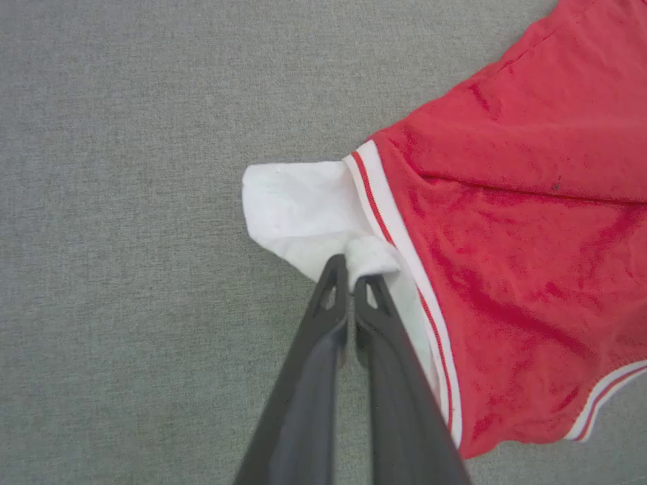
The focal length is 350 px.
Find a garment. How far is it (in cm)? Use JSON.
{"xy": [558, 211], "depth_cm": 19.8}
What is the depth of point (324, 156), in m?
0.192
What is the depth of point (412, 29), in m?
0.223
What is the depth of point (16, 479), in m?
0.148
